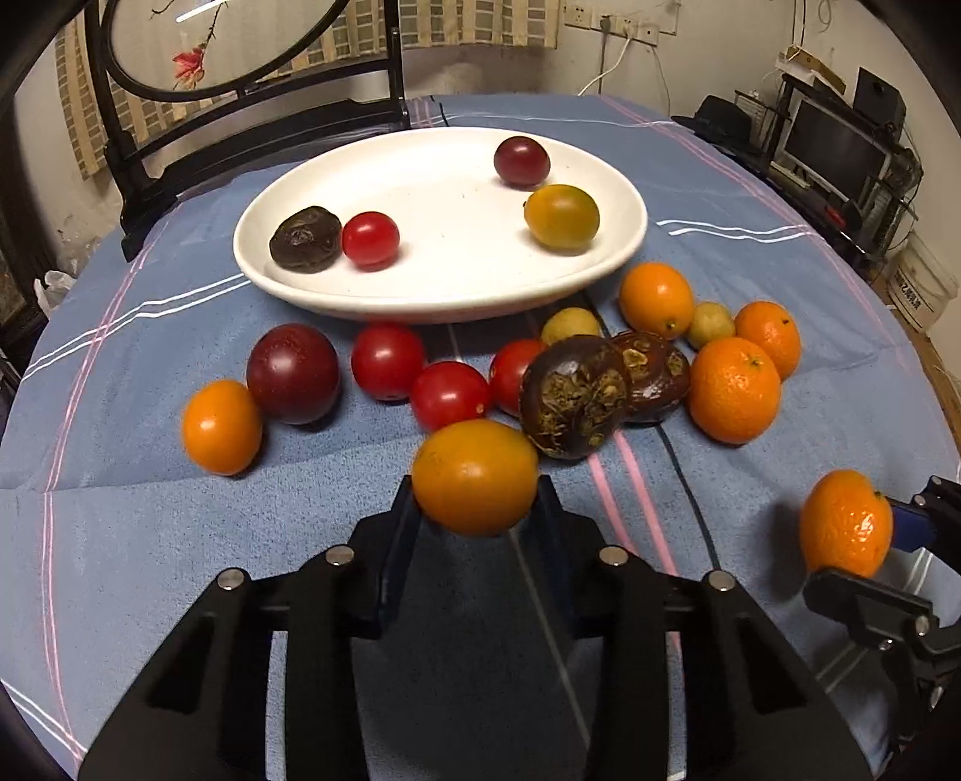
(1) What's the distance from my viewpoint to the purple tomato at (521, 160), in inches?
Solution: Approximately 8.7 inches.
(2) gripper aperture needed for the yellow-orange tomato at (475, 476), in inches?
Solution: 1.4 inches
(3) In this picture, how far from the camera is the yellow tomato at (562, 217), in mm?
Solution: 172 millimeters from the camera.
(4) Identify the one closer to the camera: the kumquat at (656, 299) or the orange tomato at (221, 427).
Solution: The nearer one is the orange tomato.
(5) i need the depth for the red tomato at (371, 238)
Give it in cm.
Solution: Roughly 16.8 centimeters from the viewpoint.
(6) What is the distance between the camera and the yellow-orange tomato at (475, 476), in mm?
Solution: Depth: 96 millimeters.
